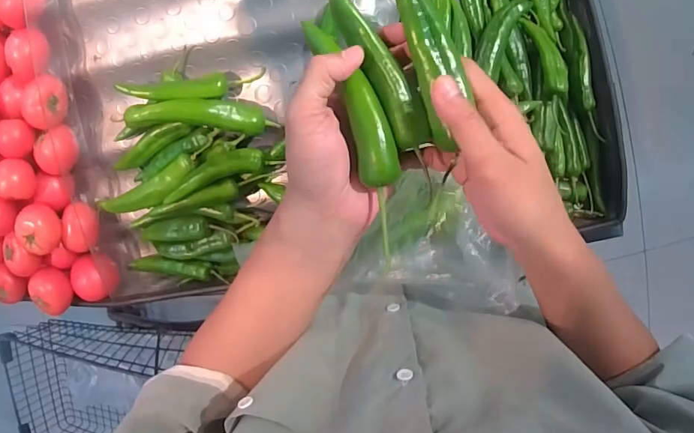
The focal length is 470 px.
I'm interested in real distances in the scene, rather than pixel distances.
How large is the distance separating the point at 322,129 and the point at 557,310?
223 millimetres

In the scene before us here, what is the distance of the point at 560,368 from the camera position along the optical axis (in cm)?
29.5

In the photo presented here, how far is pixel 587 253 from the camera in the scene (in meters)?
0.290

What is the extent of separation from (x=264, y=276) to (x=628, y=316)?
11.37 inches

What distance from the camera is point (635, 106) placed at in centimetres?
143.1

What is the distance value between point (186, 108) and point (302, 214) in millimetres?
280

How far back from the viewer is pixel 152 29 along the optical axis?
0.503 m

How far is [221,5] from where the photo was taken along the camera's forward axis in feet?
1.584

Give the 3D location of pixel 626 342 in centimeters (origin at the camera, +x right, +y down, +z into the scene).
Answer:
(22.7, 11.2, 32.4)

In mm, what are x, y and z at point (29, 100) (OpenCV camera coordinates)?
(-406, -132, 471)

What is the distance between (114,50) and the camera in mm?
512

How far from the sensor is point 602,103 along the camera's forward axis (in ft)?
1.831

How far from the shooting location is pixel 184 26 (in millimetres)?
498

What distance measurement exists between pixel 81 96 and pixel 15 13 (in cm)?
16.2

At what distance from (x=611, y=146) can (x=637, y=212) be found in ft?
3.811

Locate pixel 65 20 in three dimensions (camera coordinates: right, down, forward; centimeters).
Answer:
(-37.7, -24.2, 48.7)

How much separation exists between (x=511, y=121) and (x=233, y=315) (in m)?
0.241

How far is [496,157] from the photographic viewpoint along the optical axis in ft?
0.840
